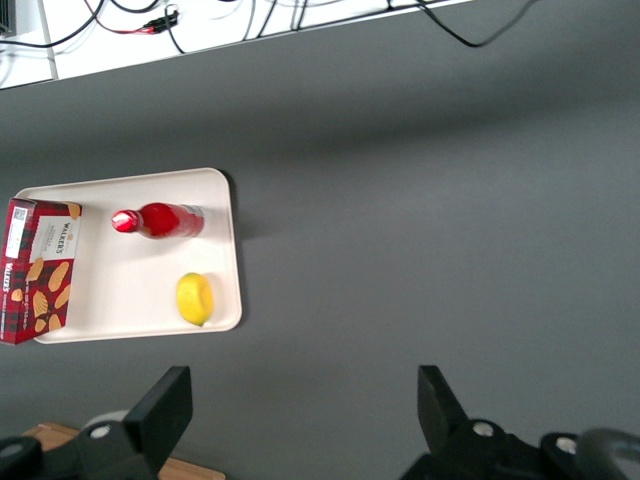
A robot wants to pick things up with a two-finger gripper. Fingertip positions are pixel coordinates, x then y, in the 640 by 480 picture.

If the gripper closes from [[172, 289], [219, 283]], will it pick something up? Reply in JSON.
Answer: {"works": true}

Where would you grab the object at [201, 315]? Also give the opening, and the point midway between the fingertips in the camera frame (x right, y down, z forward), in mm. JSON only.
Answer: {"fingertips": [[175, 295], [221, 300]], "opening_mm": 77, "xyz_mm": [-206, 94, 625]}

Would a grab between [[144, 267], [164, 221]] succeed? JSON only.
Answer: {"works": false, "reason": "misses"}

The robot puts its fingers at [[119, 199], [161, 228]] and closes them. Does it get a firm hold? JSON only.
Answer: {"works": true}

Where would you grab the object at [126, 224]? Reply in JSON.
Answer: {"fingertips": [[143, 241], [144, 202]]}

